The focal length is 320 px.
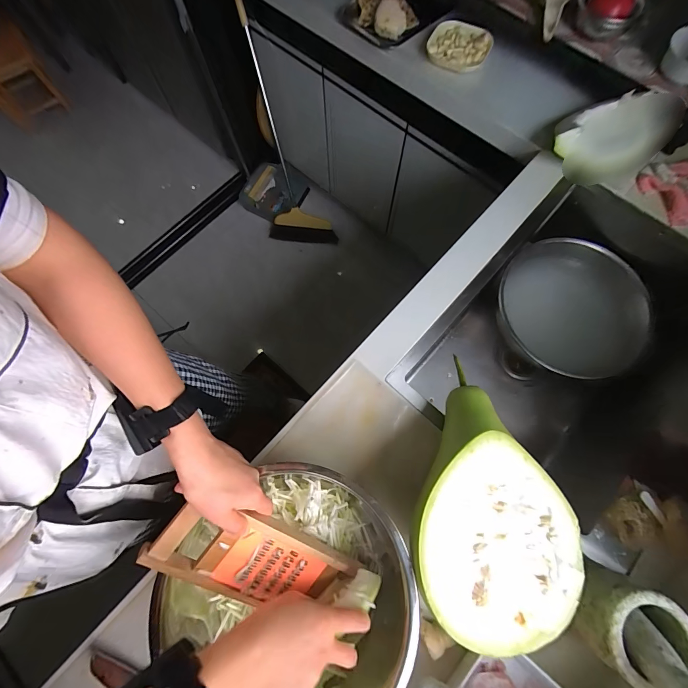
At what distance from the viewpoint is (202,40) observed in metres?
0.957

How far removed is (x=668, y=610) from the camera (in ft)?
1.196

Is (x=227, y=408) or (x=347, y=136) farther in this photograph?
(x=347, y=136)

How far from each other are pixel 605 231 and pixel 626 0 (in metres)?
0.428

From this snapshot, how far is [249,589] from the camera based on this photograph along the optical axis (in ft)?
1.254

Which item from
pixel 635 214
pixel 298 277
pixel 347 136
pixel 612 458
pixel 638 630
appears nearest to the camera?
pixel 638 630

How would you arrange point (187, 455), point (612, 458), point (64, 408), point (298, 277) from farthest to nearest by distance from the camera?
point (298, 277) > point (612, 458) > point (187, 455) > point (64, 408)

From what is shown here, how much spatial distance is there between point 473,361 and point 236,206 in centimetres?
137.1

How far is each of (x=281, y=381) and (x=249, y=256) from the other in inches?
29.38

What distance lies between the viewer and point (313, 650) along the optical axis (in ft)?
1.046

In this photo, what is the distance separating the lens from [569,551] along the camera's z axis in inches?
15.30

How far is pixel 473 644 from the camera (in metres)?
0.332

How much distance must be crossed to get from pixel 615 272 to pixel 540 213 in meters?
0.211

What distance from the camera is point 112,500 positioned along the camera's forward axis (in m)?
0.347

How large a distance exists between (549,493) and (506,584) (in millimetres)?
120

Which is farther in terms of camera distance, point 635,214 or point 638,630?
point 635,214

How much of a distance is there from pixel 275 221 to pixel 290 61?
2.039 ft

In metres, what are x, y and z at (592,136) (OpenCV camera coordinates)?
(0.515, -0.430, 0.662)

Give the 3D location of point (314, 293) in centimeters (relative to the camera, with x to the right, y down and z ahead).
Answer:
(-15.7, -27.5, 172.0)

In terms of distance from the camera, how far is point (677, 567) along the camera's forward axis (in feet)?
1.522

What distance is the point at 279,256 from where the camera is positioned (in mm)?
1629

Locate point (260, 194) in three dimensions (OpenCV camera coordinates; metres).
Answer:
(-0.409, -0.732, 1.566)

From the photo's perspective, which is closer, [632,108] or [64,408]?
[64,408]
